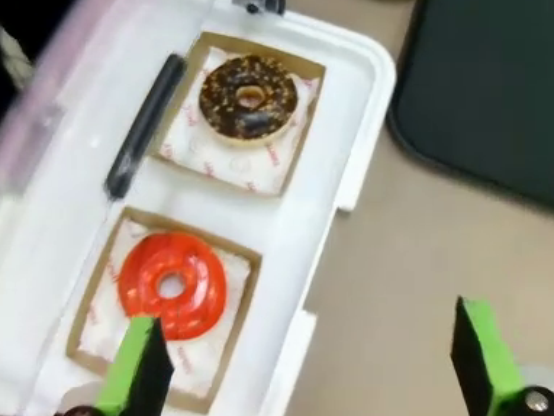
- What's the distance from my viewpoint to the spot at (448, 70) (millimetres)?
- Approx. 526 millimetres.
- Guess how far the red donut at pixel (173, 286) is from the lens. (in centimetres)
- Approx. 44.3 centimetres.
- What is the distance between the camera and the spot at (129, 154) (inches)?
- Approx. 10.9 inches.
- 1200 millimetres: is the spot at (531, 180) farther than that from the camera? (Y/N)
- N.
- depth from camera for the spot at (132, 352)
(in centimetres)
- Approx. 12.7 centimetres.
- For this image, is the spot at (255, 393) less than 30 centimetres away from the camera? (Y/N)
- N.
